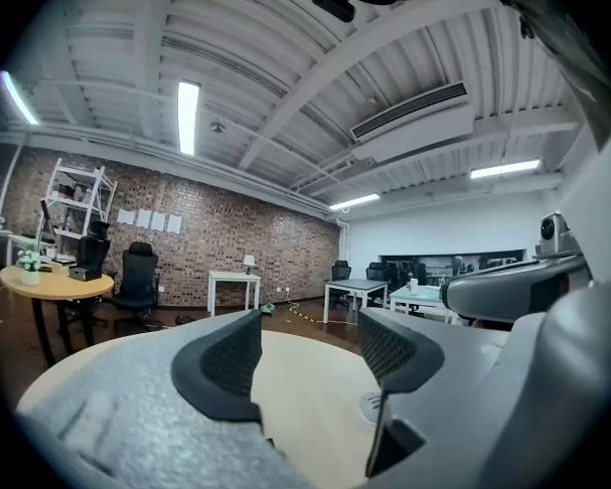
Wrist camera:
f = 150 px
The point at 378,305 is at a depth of 3.36 metres.
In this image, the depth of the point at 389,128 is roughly 1.37 metres.
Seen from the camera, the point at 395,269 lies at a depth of 3.72 metres.
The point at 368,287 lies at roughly 2.27 metres from the camera.
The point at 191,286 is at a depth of 2.26 metres.
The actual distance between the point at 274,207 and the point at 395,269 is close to 3.52 metres.
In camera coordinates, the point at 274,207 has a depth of 3.40 metres.
